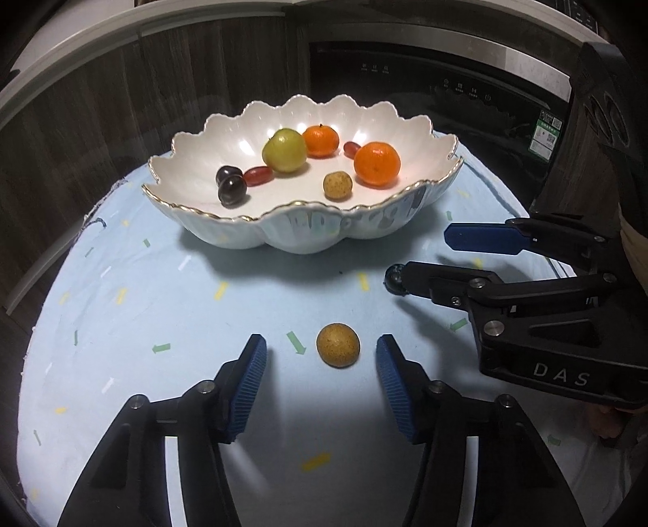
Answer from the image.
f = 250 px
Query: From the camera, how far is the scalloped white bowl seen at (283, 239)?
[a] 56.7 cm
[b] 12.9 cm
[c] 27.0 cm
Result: [b] 12.9 cm
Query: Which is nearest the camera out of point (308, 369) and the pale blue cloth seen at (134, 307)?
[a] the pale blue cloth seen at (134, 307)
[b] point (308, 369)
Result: [b] point (308, 369)
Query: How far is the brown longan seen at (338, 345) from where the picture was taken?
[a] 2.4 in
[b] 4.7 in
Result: [b] 4.7 in
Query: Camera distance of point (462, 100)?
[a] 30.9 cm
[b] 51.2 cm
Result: [a] 30.9 cm
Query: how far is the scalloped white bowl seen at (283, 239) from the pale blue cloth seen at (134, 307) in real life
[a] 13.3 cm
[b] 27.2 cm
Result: [a] 13.3 cm
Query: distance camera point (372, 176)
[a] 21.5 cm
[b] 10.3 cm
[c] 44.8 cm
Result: [a] 21.5 cm
